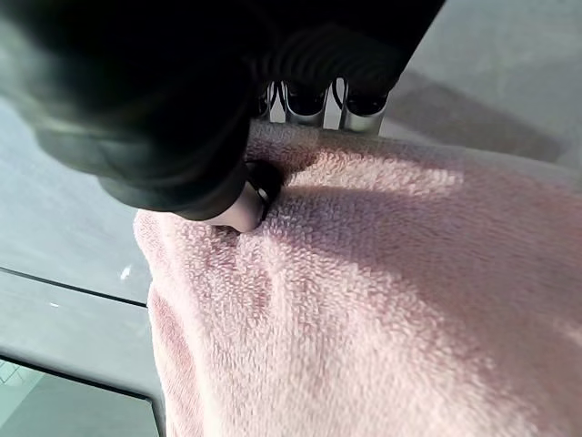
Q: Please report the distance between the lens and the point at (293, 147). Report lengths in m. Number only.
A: 0.107
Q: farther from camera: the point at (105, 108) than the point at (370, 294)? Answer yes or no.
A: No
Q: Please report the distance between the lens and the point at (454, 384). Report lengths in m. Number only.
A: 0.105
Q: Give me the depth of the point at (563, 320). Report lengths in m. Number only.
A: 0.106
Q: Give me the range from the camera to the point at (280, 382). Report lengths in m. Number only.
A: 0.091
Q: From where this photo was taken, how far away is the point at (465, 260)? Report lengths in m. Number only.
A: 0.109
